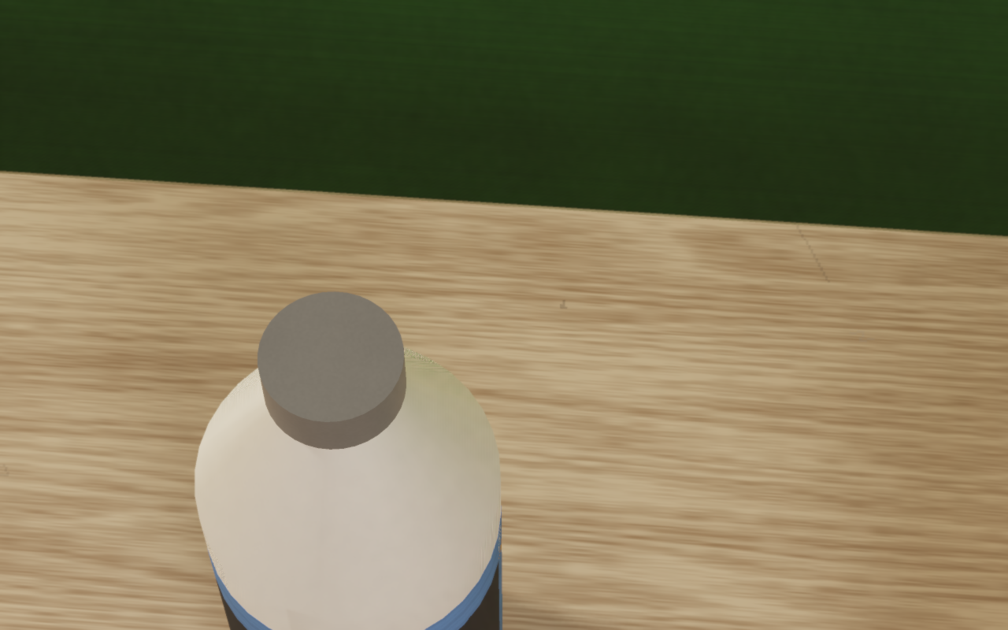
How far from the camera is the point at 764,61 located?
0.980 meters

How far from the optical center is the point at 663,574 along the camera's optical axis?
682 millimetres

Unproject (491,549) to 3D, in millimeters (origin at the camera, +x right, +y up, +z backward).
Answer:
(-3, -54, -558)

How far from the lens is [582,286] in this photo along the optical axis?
72.5 centimetres

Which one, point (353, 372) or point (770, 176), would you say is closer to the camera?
point (353, 372)

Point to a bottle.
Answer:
(350,483)

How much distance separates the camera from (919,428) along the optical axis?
703mm

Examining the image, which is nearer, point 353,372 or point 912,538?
point 353,372

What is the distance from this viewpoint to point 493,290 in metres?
0.724

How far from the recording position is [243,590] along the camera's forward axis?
54.2 cm

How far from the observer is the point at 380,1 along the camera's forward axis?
96.4 centimetres

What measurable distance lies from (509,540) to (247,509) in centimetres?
16.9

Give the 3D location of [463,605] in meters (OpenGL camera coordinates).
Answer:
(-0.009, -0.067, -0.559)

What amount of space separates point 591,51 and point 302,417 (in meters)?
0.512

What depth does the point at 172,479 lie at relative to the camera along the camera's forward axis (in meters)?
0.696

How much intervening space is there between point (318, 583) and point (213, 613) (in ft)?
0.507

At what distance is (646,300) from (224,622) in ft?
0.513

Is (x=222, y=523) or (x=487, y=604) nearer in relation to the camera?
(x=222, y=523)
